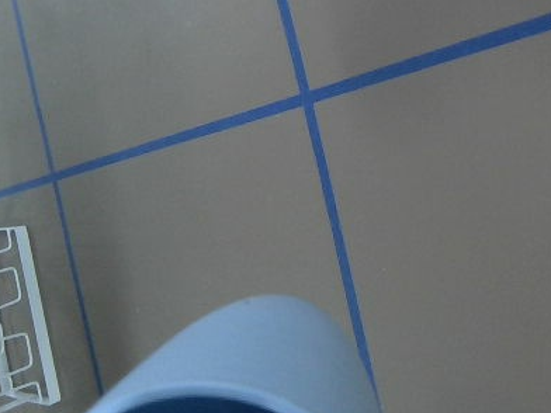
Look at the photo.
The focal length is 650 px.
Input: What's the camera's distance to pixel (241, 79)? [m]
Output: about 0.544 m
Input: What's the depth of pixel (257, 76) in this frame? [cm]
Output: about 53.0 cm
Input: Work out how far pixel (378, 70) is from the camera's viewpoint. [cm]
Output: about 45.3 cm
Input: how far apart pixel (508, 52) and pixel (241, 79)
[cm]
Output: about 23.5 cm
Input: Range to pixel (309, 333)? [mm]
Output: about 163 mm
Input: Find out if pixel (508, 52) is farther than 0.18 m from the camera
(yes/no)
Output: yes
